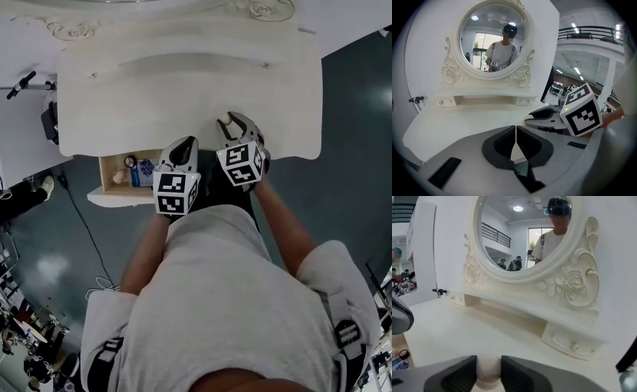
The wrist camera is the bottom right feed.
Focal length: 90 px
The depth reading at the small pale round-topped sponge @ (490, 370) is 2.9 inches.
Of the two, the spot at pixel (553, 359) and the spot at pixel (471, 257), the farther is the spot at pixel (471, 257).
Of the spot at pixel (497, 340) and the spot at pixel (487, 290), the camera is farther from the spot at pixel (487, 290).
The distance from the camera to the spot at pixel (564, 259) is 11.5 inches.
